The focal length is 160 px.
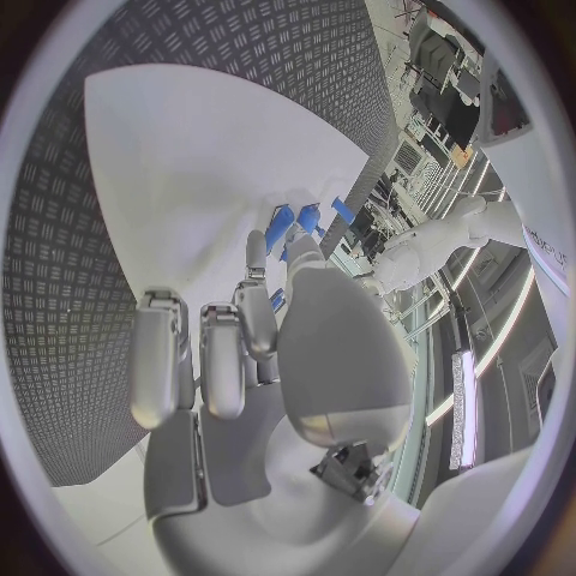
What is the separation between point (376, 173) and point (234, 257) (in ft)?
1.567

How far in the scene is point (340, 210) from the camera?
0.810 feet

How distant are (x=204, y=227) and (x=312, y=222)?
10.8 cm

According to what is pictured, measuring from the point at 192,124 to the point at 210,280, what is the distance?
106 mm

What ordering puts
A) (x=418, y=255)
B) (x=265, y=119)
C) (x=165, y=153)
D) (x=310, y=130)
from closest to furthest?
(x=165, y=153) → (x=265, y=119) → (x=310, y=130) → (x=418, y=255)

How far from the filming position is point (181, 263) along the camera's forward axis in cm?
10.1

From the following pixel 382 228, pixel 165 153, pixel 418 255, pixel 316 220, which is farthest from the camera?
pixel 382 228

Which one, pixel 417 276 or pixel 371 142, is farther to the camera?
pixel 417 276

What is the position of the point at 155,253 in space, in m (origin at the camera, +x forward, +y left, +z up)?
(0.079, 0.078, 0.016)

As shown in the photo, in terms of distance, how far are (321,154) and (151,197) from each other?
0.508 feet

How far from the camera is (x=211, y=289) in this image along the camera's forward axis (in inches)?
5.92

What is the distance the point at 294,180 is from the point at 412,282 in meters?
0.356

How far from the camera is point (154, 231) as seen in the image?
0.070 m

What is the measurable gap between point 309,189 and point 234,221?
9.8cm

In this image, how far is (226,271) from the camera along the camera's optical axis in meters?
0.151

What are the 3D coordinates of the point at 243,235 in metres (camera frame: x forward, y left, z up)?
(0.137, 0.036, 0.036)

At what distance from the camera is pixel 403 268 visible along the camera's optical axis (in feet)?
1.023

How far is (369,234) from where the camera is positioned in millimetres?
1626

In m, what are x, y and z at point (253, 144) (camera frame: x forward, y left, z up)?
(0.086, 0.019, 0.072)

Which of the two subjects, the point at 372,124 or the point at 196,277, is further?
the point at 372,124

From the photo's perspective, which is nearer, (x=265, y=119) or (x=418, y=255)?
(x=265, y=119)

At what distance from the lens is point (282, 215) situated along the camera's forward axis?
0.134 metres

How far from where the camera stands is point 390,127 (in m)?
0.251
